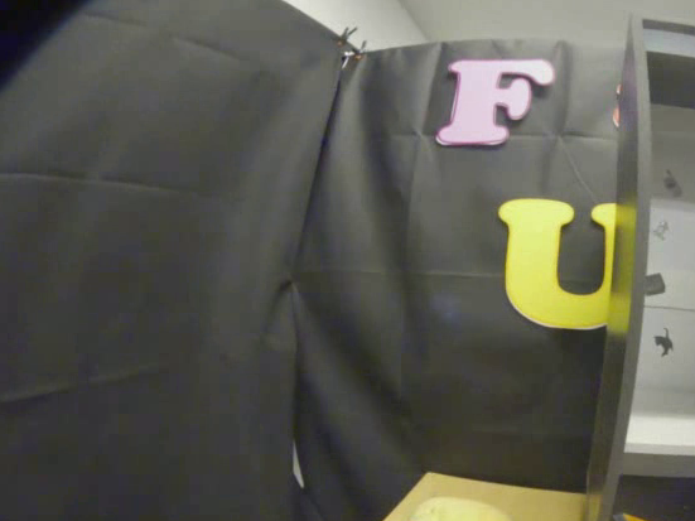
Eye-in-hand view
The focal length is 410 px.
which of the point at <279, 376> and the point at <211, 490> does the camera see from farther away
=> It would be the point at <279, 376>.
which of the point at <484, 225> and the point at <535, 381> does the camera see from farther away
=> It would be the point at <484, 225>.
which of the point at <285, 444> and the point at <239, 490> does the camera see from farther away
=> It would be the point at <285, 444>.
